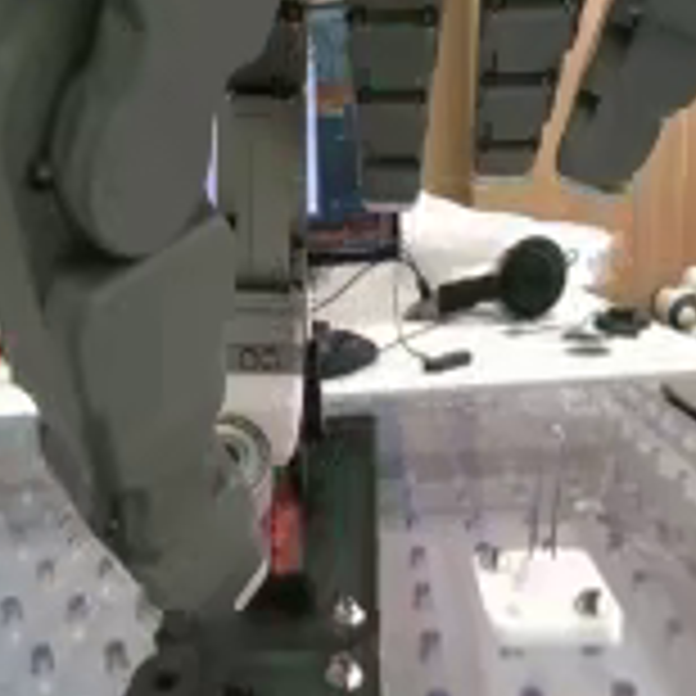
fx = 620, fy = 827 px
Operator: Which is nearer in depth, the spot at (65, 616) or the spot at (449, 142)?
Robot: spot at (65, 616)
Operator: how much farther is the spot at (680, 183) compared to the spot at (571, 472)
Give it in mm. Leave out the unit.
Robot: 2169
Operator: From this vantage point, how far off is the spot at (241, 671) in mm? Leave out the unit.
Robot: 166
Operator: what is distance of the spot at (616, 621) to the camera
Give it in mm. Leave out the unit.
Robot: 177
